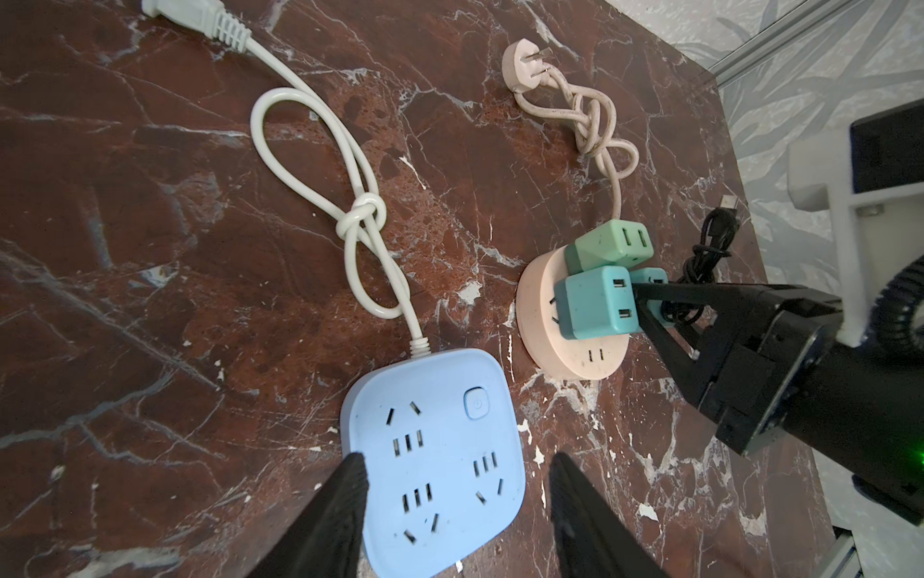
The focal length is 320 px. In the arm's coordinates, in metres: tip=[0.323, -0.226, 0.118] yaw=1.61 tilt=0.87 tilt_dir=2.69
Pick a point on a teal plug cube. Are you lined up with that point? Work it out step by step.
Teal plug cube: pixel (595, 299)
Where the gripper would land if it went straight down: (379, 440)
Offset right in the picture ~ 0.129 m
Offset up in the picture ~ 0.074 m
Picture right, in the arm's axes = (cos(yaw), sin(yaw)) = (cos(1.61), sin(1.61)) = (-0.039, 0.999)
Picture up, in the arm's axes = (-sin(yaw), cos(yaw)) = (-0.999, -0.039)
Move = offset right * picture right + offset up * picture up = 0.129 * (-0.039, 0.999) + 0.074 * (-0.999, -0.039) = (-0.079, 0.126) m
Target = tip + move = (0.323, -0.226) + (-0.079, 0.126) = (0.244, -0.100) m
Distance to move = sqrt((-0.079)**2 + 0.126**2) = 0.149 m
Lined up (within 0.02 m)? 0.149 >= 0.02, so no
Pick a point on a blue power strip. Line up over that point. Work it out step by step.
Blue power strip: pixel (428, 418)
Where the gripper would land if it went straight down: (379, 440)
Offset right in the picture ~ 0.026 m
Offset up in the picture ~ 0.009 m
Picture right, in the arm's axes = (cos(yaw), sin(yaw)) = (cos(1.61), sin(1.61)) = (-0.039, 0.999)
Picture up, in the arm's axes = (-sin(yaw), cos(yaw)) = (-0.999, -0.039)
Move = offset right * picture right + offset up * picture up = 0.026 * (-0.039, 0.999) + 0.009 * (-0.999, -0.039) = (-0.010, 0.026) m
Target = tip + move = (0.323, -0.226) + (-0.010, 0.026) = (0.313, -0.200) m
Distance to move = sqrt((-0.010)**2 + 0.026**2) = 0.028 m
Lined up before the move (within 0.02 m)? 0.028 >= 0.02, so no
